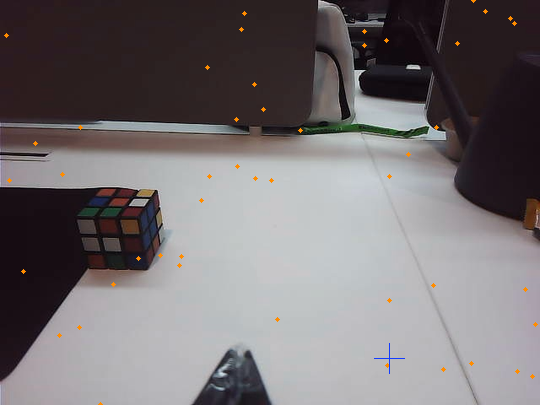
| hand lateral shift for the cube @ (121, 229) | Left: 5.3 in. |
